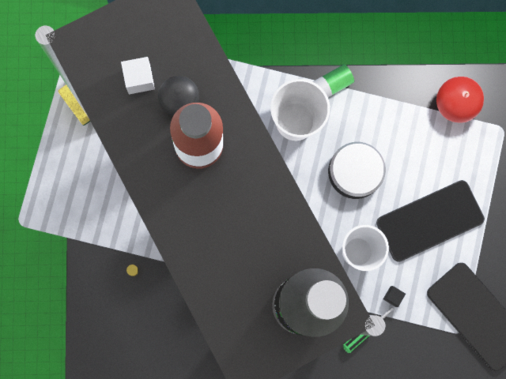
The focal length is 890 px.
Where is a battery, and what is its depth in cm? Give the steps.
Location: (335, 80)
Endpoints: (321, 88), (350, 72)
Apparent size = √((350 - 321)² + (88 - 72)²) = 33 px
True size ≈ 5.2 cm
Distance from the camera = focal length × true size / apparent size = 890 × 5.2 / 33 = 140.2 cm
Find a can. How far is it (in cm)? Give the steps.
Location: (356, 170)
Endpoints: (340, 194), (372, 146)
Apparent size = √((372 - 340)² + (194 - 146)²) = 58 px
True size ≈ 8.8 cm
Distance from the camera = focal length × true size / apparent size = 890 × 8.8 / 58 = 135.0 cm
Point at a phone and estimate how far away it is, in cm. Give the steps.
Location: (430, 220)
Endpoints: (387, 240), (475, 199)
Apparent size = √((475 - 387)² + (240 - 199)²) = 97 px
True size ≈ 15.2 cm
Distance from the camera = focal length × true size / apparent size = 890 × 15.2 / 97 = 139.5 cm
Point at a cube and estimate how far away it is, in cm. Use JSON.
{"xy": [394, 296], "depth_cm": 133.0}
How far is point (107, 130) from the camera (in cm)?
93.6
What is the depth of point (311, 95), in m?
1.341
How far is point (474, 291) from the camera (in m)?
1.350
